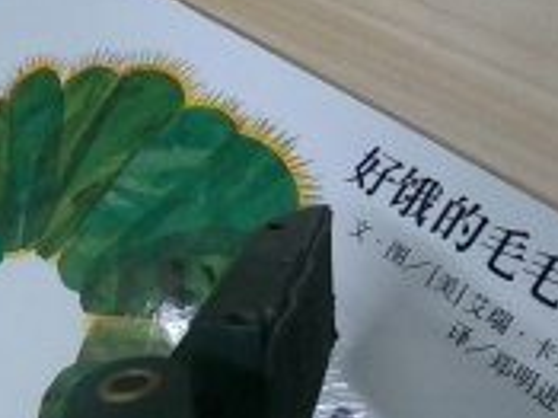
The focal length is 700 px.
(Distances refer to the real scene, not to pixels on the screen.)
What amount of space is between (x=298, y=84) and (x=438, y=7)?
3.4 centimetres

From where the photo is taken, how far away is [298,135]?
0.484ft

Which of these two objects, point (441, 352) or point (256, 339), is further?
point (441, 352)

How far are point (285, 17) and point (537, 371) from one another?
0.107m

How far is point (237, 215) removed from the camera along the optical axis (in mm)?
139

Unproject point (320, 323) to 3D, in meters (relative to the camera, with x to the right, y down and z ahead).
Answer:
(0.006, 0.015, 0.091)

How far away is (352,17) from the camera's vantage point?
6.12 inches

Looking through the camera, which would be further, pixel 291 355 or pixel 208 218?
pixel 208 218

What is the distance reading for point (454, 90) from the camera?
137 mm

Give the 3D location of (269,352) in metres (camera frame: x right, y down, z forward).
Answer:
(-0.001, 0.014, 0.070)

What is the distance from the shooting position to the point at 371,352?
0.100m

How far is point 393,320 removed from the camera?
0.327ft

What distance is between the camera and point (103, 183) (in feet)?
0.538

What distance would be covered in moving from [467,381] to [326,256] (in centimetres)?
2.6

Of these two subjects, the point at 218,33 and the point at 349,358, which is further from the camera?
the point at 218,33

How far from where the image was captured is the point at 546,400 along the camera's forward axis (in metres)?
0.086

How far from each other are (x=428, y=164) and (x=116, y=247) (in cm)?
6.4

